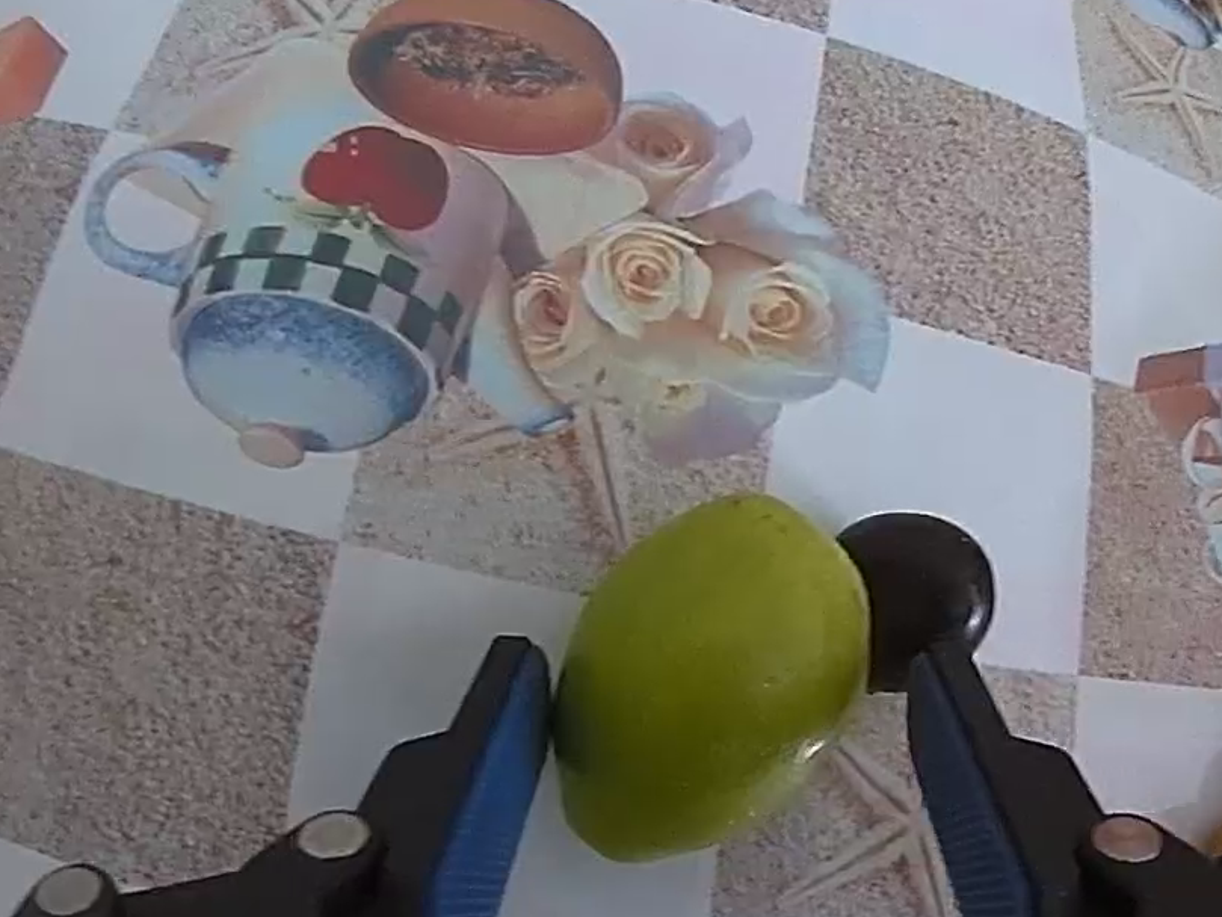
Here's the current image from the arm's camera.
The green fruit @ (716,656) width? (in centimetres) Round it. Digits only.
4

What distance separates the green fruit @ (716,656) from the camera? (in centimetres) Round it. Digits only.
11

